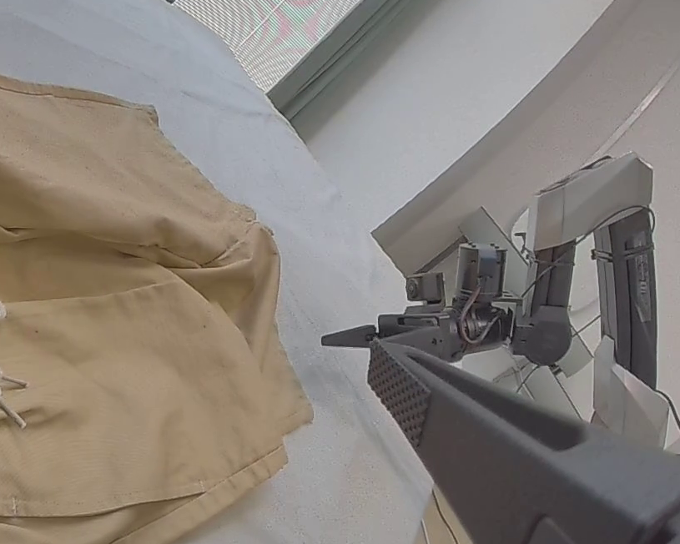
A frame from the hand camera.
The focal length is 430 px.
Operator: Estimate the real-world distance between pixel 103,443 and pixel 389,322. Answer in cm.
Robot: Going straight from pixel 103,443 to pixel 389,322 covers 33.1cm.
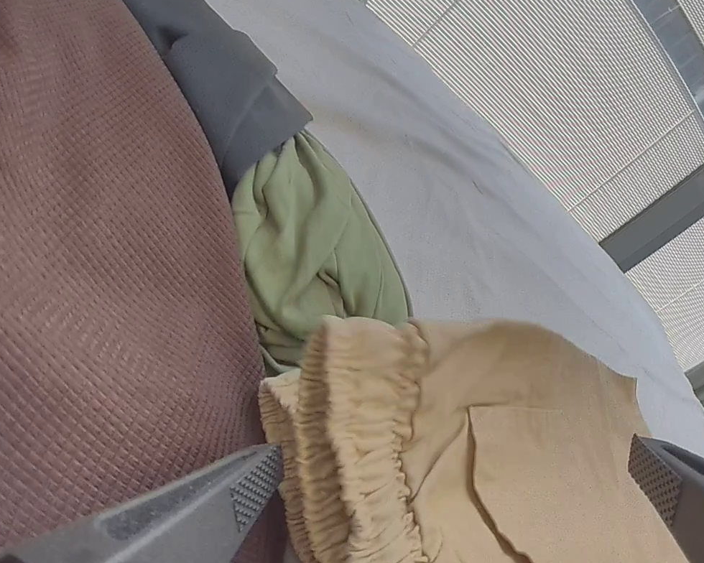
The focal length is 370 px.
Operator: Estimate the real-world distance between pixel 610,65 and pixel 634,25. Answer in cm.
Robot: Going straight from pixel 610,65 to pixel 634,25 covers 15.9cm.
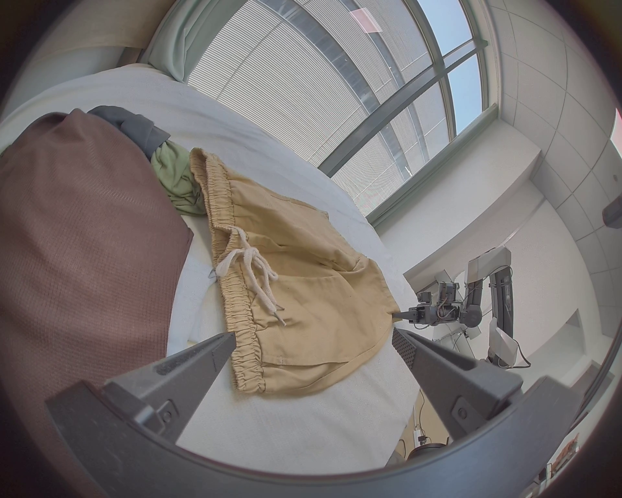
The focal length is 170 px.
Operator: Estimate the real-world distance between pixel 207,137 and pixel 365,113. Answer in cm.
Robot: Going straight from pixel 207,137 to pixel 365,113 covers 143.4cm.
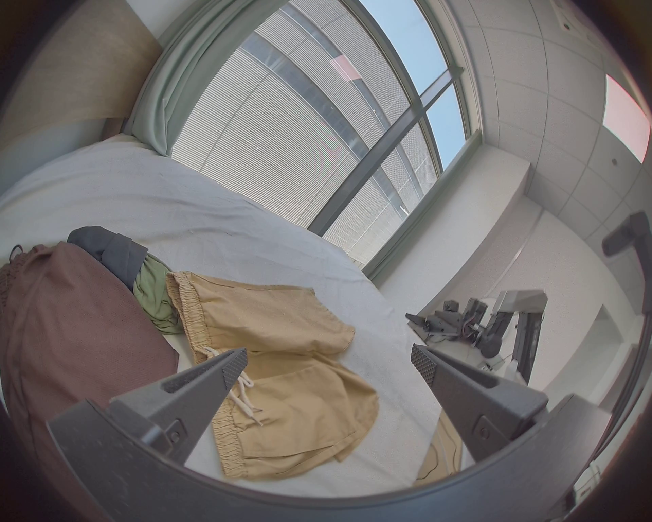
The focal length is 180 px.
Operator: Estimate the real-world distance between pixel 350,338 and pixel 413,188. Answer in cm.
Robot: Going straight from pixel 350,338 to pixel 413,188 covers 209.8cm.
